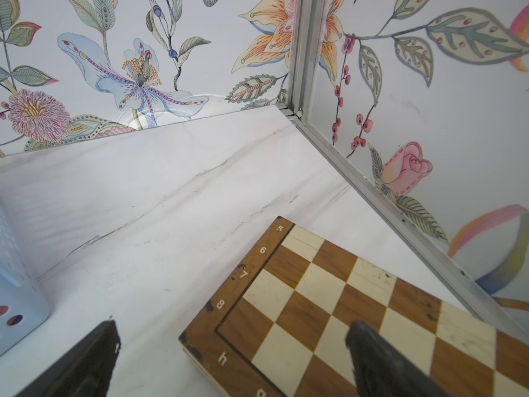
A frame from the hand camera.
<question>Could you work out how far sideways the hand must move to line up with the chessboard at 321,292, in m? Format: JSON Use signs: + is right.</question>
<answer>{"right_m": 0.060}</answer>
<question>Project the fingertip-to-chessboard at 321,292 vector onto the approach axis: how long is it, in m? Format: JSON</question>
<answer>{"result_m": 0.055}</answer>
